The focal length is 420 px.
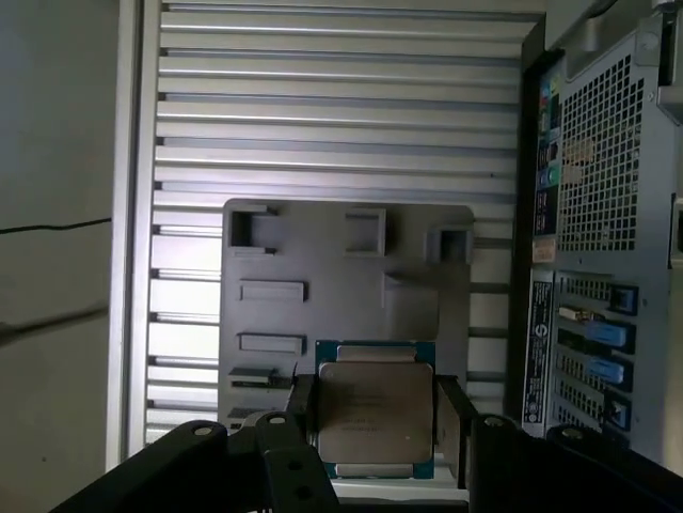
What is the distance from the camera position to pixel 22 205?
1.212 m

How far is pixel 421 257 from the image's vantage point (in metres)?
0.366

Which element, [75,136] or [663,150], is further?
[75,136]

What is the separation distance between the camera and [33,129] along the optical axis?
1.209 metres

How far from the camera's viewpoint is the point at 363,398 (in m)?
0.156

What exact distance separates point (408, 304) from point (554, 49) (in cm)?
22.8

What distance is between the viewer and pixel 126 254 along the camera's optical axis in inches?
14.87

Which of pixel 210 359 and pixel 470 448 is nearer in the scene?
pixel 470 448

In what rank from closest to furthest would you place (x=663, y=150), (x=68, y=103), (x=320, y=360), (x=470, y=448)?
1. (x=470, y=448)
2. (x=320, y=360)
3. (x=663, y=150)
4. (x=68, y=103)

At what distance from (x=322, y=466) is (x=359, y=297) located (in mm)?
277

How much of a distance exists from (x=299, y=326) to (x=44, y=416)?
126.6 cm

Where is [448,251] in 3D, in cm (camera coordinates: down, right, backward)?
(-0.8, 8.9, -35.3)

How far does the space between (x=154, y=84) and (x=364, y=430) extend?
14.11 inches

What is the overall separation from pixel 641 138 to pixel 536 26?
15.9cm

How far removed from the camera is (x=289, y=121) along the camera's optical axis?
373mm

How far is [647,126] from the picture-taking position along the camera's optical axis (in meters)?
0.216

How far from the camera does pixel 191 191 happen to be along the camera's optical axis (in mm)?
377

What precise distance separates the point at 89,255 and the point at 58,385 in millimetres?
391

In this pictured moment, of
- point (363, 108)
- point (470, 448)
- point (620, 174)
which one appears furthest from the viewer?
point (363, 108)

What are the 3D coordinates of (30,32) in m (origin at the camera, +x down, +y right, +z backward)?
(-0.659, -0.899, -1.204)

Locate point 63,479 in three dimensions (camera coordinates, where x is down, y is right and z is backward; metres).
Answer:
(0.645, -0.828, -1.238)

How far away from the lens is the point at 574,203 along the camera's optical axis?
0.289m

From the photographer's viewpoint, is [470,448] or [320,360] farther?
[320,360]
